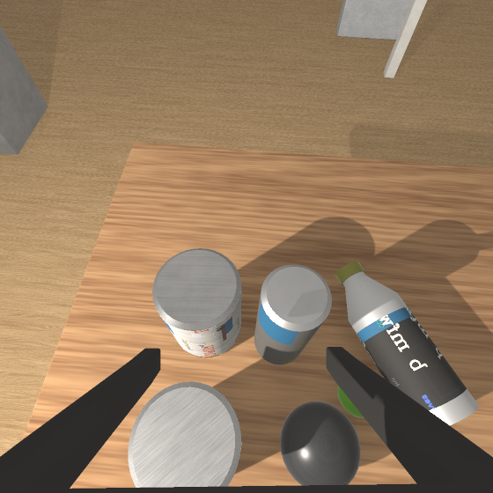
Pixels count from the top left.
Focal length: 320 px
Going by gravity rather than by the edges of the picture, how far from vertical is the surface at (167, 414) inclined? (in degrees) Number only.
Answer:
90
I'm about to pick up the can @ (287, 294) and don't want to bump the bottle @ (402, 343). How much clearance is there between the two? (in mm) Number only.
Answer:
48
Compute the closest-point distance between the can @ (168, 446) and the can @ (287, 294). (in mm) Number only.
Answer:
57
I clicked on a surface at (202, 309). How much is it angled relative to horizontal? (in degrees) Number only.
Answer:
0
